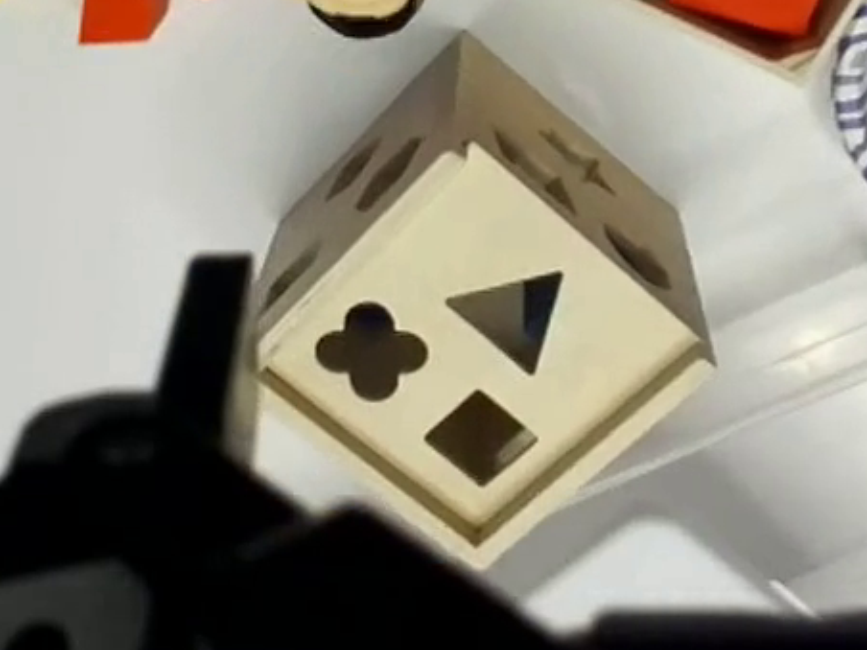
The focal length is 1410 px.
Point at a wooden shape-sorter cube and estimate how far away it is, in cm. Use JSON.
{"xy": [478, 321], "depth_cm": 56.2}
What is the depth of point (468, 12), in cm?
65.5
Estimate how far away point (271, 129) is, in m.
0.701
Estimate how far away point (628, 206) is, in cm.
63.0
